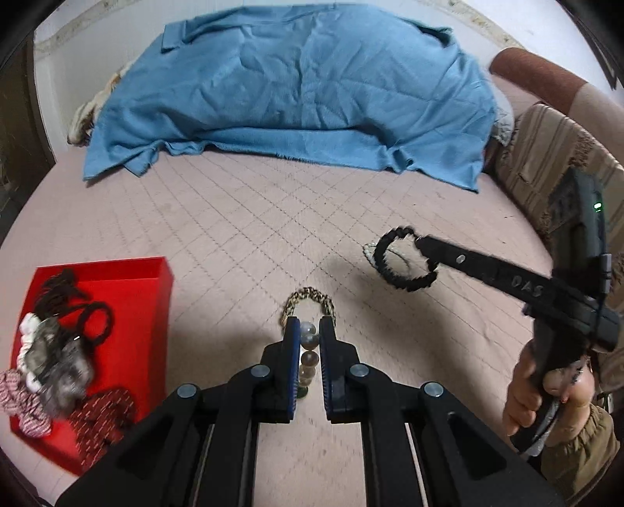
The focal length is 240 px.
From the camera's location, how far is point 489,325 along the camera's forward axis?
25.0cm

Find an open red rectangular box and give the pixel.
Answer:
[155, 284]

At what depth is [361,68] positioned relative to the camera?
0.34 metres

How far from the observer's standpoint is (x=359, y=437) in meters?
0.17

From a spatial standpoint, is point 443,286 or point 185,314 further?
point 443,286

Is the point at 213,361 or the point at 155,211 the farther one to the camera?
the point at 155,211

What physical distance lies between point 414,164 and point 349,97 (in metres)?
0.21

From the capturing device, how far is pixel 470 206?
41.6cm

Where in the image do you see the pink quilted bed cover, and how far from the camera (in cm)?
(241, 219), 30.9 cm

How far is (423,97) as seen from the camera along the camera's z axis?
1.247 ft

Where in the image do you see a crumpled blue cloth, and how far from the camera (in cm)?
(289, 90), 36.8 cm

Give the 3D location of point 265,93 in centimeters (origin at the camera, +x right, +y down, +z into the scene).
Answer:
(-8.4, -31.7, 36.5)

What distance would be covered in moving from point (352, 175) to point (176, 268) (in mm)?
326

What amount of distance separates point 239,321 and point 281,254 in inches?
3.77

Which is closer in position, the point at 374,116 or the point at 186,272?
the point at 186,272

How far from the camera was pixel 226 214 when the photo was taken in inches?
12.27

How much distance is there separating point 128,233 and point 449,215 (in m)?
0.53

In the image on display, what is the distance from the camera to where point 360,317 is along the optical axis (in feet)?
0.80

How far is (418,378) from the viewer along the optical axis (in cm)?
20.5

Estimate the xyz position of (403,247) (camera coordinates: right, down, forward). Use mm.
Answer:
(129, -19, 316)
